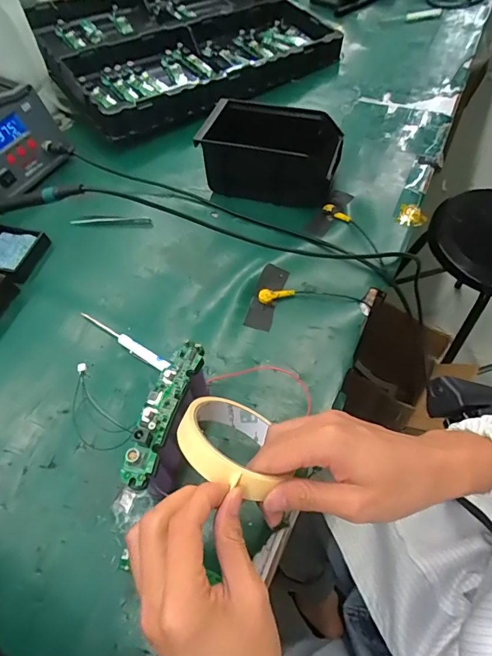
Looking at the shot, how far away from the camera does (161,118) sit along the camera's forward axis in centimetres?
65.3

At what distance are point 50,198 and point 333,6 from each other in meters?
0.87

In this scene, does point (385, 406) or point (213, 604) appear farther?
point (385, 406)

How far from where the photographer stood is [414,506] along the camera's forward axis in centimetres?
27.1

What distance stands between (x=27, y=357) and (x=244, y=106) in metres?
0.41

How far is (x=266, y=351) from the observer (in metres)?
0.44

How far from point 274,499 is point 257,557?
9.5cm

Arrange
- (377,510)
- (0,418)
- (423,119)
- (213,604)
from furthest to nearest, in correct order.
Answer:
(423,119)
(0,418)
(377,510)
(213,604)

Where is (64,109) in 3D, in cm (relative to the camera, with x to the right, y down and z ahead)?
(-29.6, -35.6, 69.9)

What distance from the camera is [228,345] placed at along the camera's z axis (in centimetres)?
45.0

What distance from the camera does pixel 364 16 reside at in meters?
0.92

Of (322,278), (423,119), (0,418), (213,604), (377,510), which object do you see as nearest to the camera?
(213,604)

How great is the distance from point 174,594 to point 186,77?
29.15 inches

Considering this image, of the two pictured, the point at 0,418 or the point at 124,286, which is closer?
the point at 0,418

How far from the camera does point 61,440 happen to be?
0.41m

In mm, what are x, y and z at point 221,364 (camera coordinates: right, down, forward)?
(-26, 37, 439)

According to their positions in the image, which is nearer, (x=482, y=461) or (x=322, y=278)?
(x=482, y=461)

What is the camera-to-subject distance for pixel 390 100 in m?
0.70

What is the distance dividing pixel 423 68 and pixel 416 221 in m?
0.42

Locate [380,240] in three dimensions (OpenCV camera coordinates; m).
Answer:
(0.162, -0.105, 0.514)

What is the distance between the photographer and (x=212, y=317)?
464 mm

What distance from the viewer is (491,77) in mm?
1598

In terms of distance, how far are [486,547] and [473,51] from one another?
839mm
